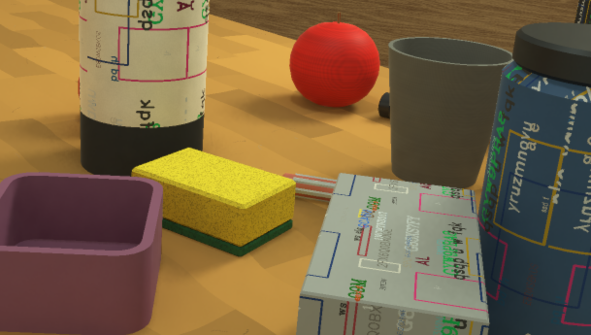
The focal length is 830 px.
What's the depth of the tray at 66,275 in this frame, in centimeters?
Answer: 37.3 cm.
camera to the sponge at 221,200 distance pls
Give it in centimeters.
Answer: 46.9 cm.
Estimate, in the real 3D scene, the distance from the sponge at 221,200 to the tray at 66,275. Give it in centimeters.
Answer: 11.8 cm.
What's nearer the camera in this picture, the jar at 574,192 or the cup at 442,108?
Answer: The jar.
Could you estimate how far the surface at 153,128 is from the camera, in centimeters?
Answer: 55.3 cm.
